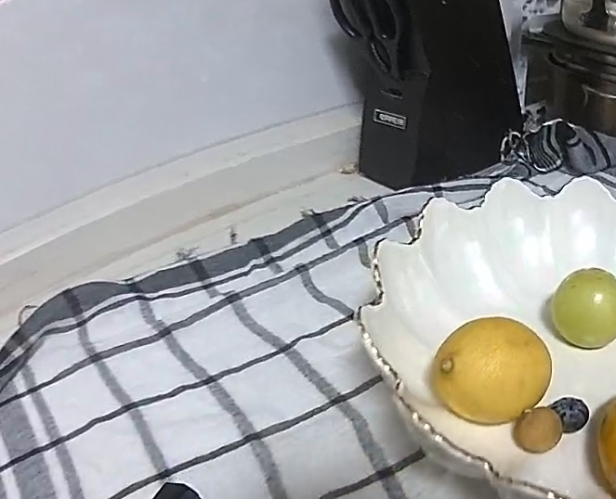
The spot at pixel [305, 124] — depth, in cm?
~57 cm

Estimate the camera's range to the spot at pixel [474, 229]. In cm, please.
~37 cm

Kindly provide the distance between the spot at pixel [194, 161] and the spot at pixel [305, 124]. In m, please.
~0.12 m

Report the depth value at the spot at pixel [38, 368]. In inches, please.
~15 in

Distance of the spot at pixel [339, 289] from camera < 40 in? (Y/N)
Y

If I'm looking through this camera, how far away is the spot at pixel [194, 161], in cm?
~52 cm

